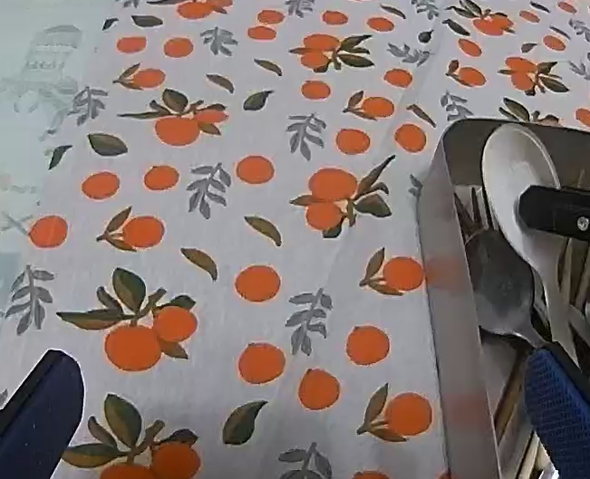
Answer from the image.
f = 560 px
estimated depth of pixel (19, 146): 13 inches.
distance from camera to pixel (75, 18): 16 inches.
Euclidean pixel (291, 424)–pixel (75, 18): 14 inches.
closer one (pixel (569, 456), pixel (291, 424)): Pixel (569, 456).
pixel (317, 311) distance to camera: 11 inches.
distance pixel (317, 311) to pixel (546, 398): 7 inches.
